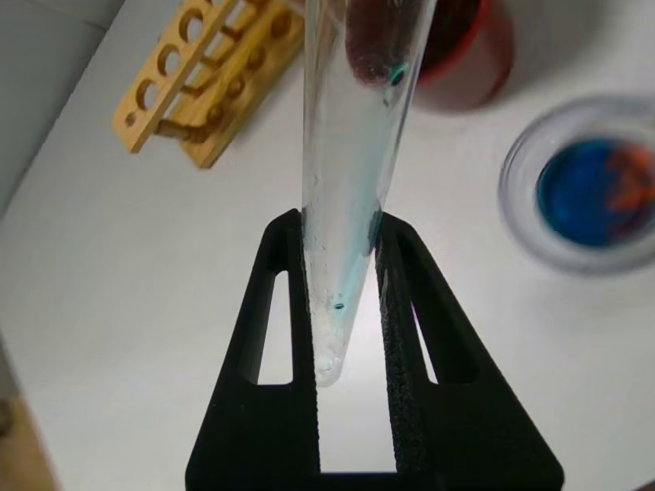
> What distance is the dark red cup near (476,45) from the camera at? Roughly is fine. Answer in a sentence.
It's roughly 244 millimeters from the lens.
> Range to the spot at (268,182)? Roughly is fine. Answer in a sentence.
The camera is 407 millimeters from the spot at (268,182).
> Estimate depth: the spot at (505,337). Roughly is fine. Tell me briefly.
Close to 313 millimeters.
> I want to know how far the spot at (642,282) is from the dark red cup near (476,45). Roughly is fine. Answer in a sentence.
I get 154 millimeters.
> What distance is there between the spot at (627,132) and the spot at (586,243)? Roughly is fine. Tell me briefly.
63 millimeters
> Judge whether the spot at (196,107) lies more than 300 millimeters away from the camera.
Yes
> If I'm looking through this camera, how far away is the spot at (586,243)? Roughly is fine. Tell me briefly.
Looks like 292 millimeters.
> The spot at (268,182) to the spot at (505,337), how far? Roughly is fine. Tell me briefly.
Approximately 211 millimeters.
